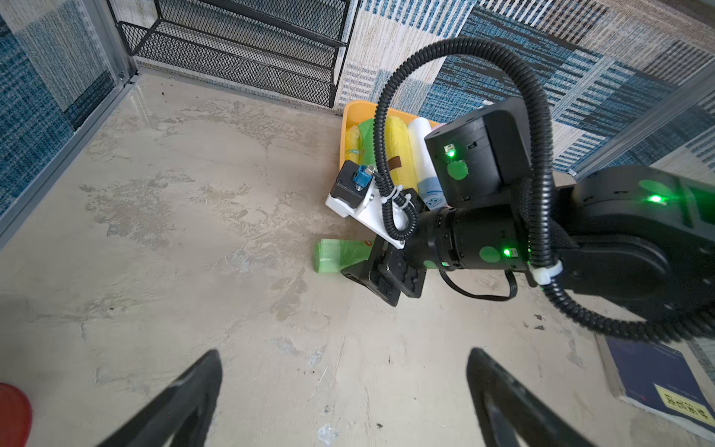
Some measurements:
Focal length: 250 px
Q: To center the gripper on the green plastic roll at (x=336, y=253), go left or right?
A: left
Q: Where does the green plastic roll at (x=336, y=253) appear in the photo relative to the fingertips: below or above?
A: above
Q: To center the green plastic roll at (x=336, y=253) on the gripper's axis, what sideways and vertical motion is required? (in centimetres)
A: left 1.3 and down 11.6
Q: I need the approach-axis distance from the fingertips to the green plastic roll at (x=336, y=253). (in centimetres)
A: 23.3
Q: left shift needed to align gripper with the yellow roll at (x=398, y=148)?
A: nope
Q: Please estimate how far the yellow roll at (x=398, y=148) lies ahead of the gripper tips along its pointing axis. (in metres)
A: 0.318
